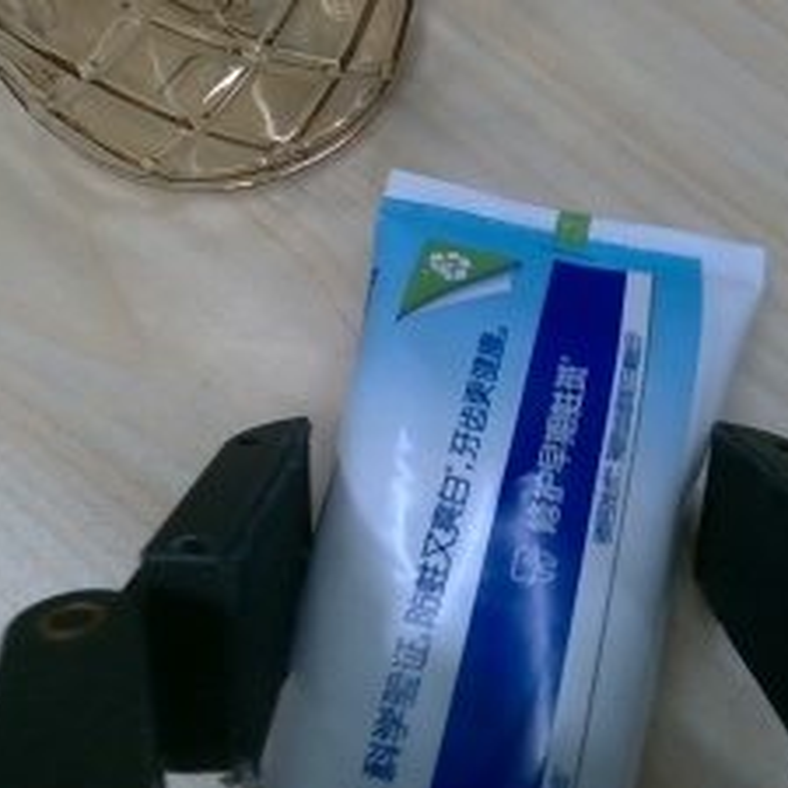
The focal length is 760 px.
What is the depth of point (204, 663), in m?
0.067
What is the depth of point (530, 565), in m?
0.081
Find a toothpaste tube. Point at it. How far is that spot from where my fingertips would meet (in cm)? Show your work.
Where the fingertips would meet: at (493, 464), depth: about 11.2 cm
Toothpaste tube: at (555, 327), depth: about 8.7 cm
Forward = object depth - fingertip depth = 8.7 - 11.2 = -2.5 cm
Right of the fingertips: about 0.5 cm
Down from the fingertips: about -1.7 cm
Total distance = sqrt(forward^2 + right^2 + down^2) = sqrt((-2.5)^2 + 0.5^2 + (-1.7)^2) = 3.1 cm
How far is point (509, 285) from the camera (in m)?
0.088
